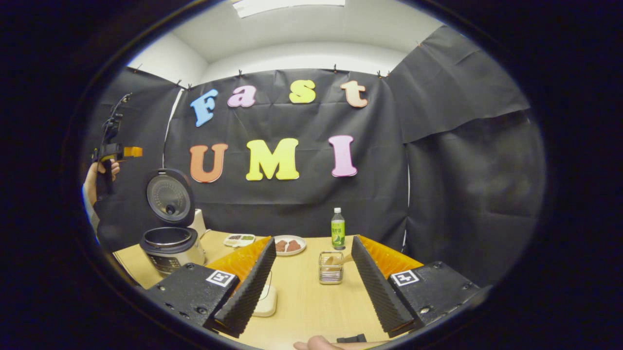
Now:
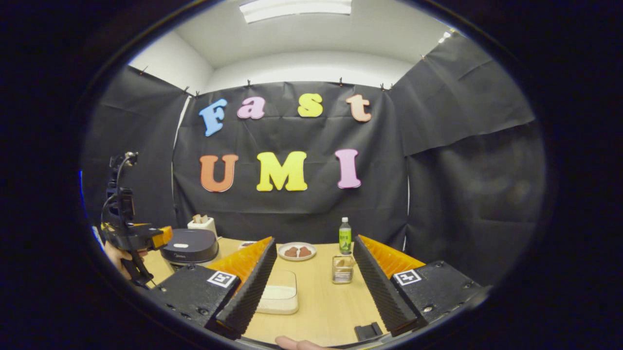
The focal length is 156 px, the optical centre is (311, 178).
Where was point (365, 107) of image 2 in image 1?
[360, 93]
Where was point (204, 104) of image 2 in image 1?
[196, 96]
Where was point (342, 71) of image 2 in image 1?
[337, 59]
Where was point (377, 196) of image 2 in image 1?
[375, 185]
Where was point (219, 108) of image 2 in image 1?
[210, 98]
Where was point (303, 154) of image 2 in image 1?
[295, 141]
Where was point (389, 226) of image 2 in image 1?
[388, 219]
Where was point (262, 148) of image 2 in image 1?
[252, 135]
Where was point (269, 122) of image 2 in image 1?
[259, 109]
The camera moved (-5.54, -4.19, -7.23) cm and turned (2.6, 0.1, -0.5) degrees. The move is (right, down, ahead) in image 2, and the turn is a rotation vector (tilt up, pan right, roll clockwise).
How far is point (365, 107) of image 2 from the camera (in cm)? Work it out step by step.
Same point in image 1: (360, 93)
Lens distortion: too large to triangulate
Depth ≈ 118.8 cm
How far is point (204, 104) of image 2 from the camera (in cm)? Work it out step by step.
Same point in image 1: (196, 96)
Lens distortion: too large to triangulate
Depth ≈ 105.6 cm
